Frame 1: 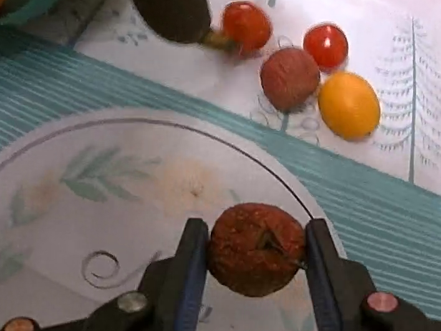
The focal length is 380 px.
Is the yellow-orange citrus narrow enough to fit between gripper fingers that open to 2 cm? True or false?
False
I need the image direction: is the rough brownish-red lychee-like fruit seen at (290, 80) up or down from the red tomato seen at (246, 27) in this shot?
Down
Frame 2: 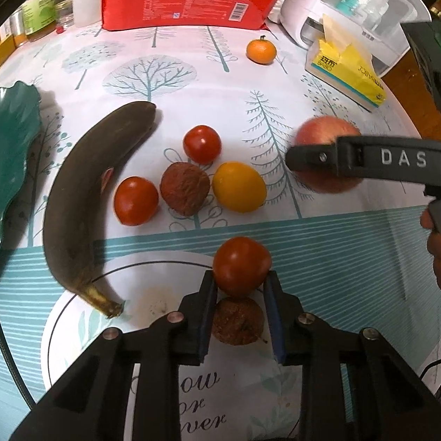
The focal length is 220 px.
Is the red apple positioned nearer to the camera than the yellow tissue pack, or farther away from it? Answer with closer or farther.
Closer
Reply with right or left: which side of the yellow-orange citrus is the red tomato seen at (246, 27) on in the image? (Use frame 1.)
Left
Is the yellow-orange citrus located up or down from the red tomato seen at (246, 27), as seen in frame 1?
Down
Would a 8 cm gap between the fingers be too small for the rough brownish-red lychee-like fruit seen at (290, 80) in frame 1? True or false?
False
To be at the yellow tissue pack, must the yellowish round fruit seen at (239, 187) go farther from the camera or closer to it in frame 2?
Farther
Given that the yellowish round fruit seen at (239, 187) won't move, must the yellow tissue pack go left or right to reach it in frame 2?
Left
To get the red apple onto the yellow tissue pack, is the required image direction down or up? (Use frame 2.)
Up
